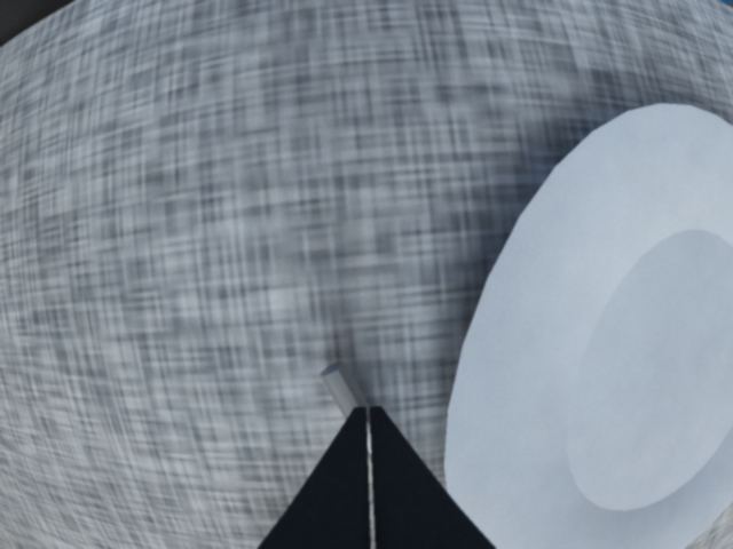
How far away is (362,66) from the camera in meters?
0.107

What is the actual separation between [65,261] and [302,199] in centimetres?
9.9

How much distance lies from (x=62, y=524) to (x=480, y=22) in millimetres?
309

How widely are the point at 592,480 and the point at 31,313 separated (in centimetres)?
24.5

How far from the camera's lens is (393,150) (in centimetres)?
10.9

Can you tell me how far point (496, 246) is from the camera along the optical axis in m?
0.112

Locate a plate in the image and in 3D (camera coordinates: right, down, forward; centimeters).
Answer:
[606,348], at (8.5, 2.6, 11.0)

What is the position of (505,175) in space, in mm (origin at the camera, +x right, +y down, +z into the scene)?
(45, -32, 110)

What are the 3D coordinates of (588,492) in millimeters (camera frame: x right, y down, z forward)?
(91, 90, 115)

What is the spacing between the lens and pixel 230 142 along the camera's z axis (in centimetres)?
10.9

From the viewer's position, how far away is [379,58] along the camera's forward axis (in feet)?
0.351

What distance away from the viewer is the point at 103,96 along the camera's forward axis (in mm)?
106

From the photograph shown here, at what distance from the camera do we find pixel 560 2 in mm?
105

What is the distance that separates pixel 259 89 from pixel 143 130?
1.76 inches

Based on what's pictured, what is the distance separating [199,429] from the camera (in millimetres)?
116
